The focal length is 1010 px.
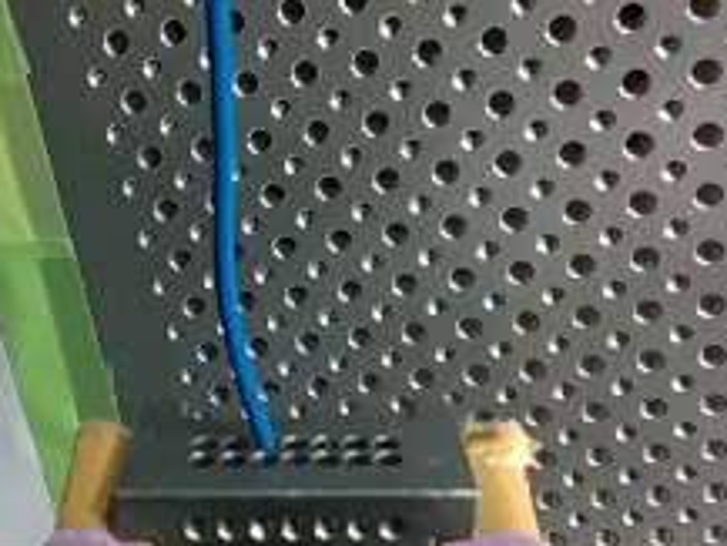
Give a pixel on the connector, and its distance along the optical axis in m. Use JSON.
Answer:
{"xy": [293, 480], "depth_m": 0.112}

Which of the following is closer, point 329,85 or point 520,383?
point 329,85

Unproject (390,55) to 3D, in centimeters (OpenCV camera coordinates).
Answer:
(0.8, -6.9, 32.3)

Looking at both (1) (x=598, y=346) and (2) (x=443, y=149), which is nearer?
(2) (x=443, y=149)

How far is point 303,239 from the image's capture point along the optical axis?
14.01 inches

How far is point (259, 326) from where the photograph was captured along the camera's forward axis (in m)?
0.375

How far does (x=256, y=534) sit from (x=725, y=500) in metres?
0.317

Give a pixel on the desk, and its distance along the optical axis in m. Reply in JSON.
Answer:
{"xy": [658, 222], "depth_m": 0.339}

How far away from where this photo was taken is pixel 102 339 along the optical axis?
0.386m

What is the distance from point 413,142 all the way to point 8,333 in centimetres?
17.8

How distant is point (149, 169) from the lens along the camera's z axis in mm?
350

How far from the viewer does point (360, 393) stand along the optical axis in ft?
1.258

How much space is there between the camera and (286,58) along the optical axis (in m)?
0.327

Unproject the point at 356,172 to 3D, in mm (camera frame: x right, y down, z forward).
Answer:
(-2, -34, 342)

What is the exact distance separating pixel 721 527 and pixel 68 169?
11.09 inches

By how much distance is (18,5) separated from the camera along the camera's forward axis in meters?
0.328

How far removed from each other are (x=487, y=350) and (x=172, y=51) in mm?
152

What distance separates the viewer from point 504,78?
0.323 m
